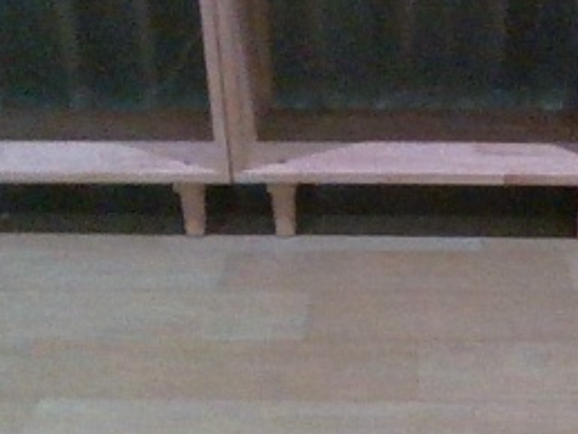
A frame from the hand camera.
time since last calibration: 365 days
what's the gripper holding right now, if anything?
nothing that can be seen

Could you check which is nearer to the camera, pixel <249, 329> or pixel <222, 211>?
pixel <249, 329>

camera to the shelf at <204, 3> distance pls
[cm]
122.7

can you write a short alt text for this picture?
a blurry view of the bottom of some wooden furniture standing on a wood-look floor.

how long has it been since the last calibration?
it's been 365 days since the last calibration.

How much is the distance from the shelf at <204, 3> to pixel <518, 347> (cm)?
60.7

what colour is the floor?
light brown or tan

